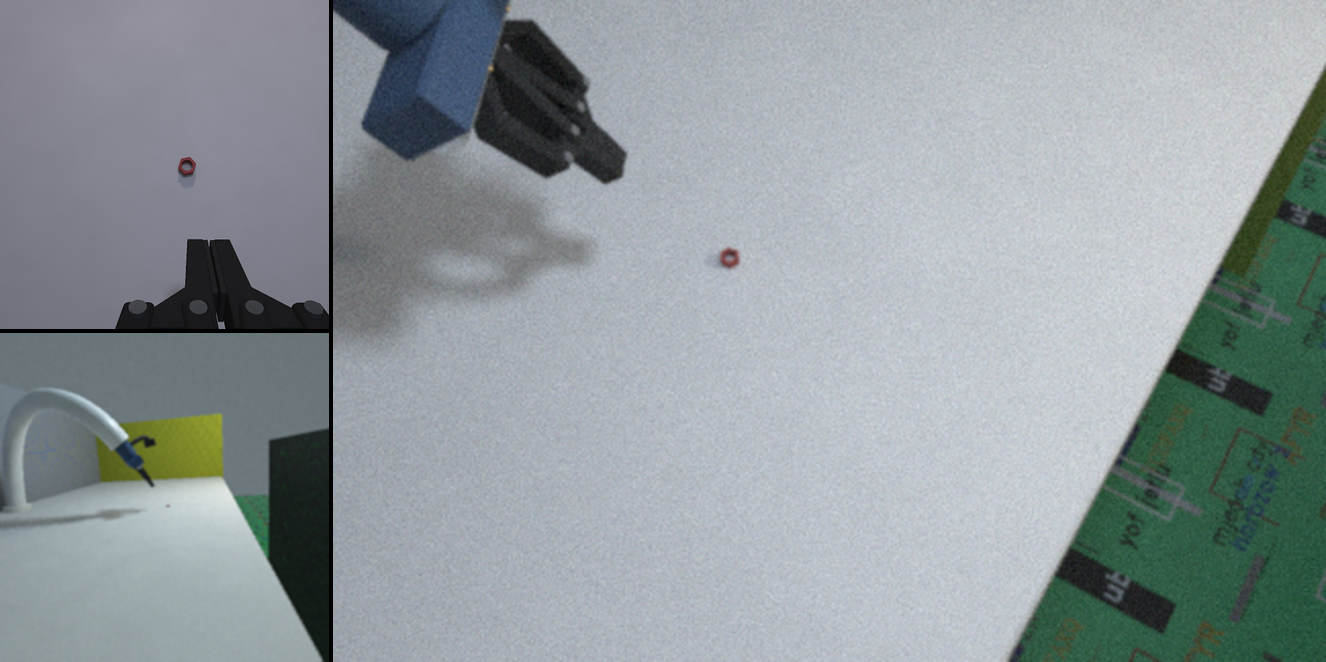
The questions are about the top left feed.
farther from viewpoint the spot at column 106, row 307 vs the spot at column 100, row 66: the spot at column 100, row 66
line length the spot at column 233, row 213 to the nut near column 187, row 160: 42 mm
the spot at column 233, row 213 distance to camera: 187 mm
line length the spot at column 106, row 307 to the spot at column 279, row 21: 214 mm
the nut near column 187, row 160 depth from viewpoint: 192 mm
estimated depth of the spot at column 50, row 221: 193 mm
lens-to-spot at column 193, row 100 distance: 205 mm
